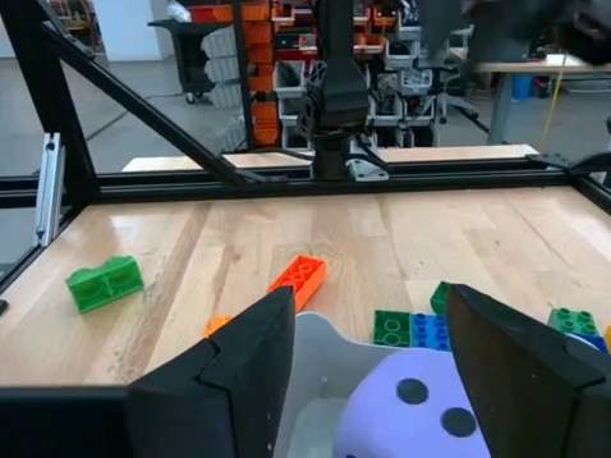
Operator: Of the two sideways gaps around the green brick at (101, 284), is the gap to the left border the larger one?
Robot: No
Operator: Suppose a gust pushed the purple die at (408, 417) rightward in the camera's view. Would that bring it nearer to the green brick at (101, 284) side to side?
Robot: No
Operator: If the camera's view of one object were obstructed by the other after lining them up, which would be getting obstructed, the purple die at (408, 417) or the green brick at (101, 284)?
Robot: The green brick
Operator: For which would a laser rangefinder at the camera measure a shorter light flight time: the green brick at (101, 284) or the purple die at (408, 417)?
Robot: The purple die
